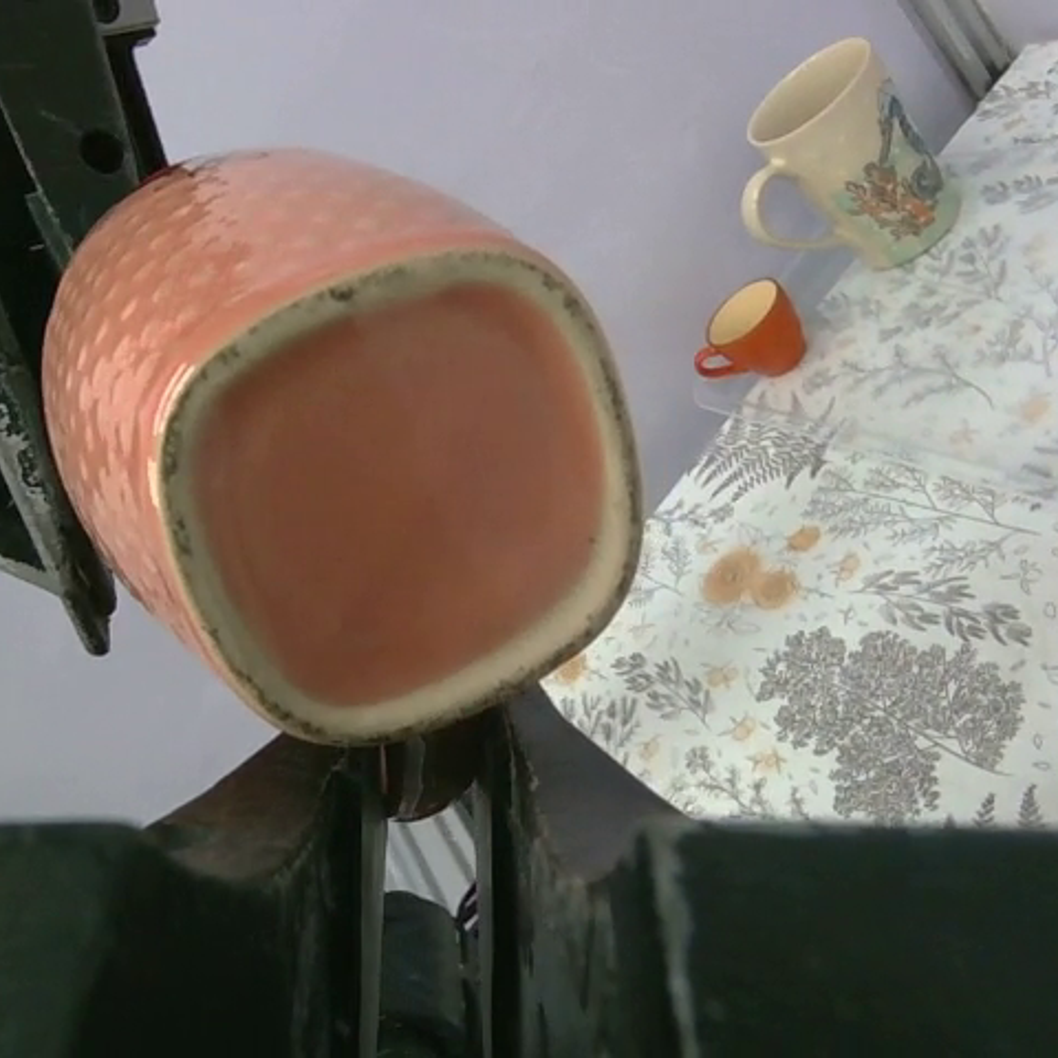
Swiping on a touchscreen showing this image from the pink mug located at (x=342, y=424) straight over to the orange mug located at (x=757, y=336), would the swipe go right or left? Right
If a zoomed-in crop is centered on the pink mug located at (x=342, y=424) and I want it on the orange mug located at (x=757, y=336) instead, which way do I slide the crop, left or right? Right
In a re-render with exponential distance fog, which would show weaker contrast, the pink mug located at (x=342, y=424) or the orange mug located at (x=757, y=336)? The orange mug
